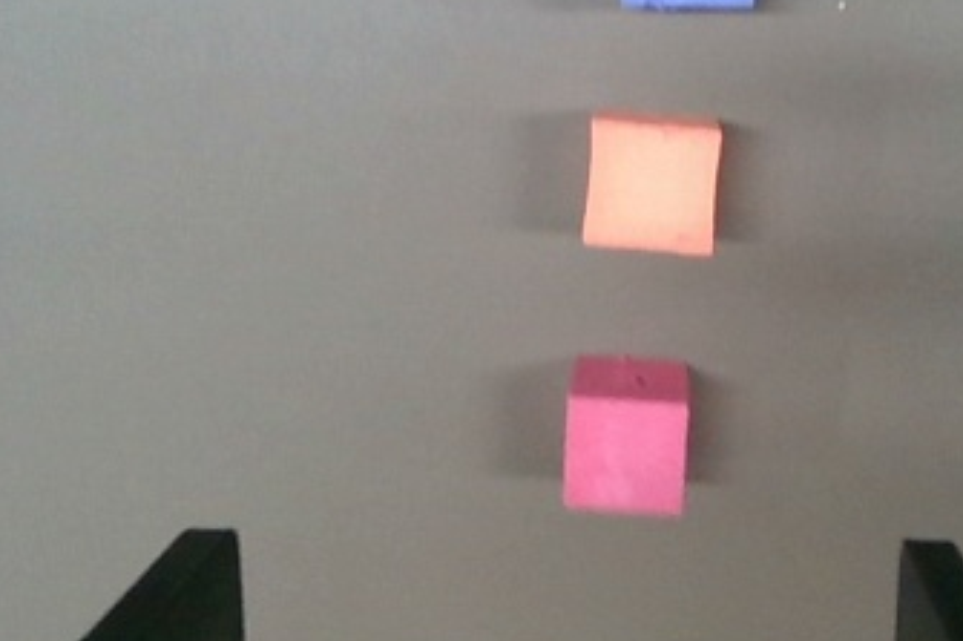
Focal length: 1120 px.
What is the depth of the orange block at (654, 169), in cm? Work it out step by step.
True size ~ 6.2 cm
Edges: (648, 248), (658, 120)
Size in the image = sqrt((658 - 648)**2 + (248 - 120)**2) = 128 px
Distance from the camera = focal length * true size / size in the image = 1120 * 6.2 / 128 = 54.2 cm
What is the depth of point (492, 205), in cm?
59.2
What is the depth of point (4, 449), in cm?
61.6
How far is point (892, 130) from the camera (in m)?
0.583
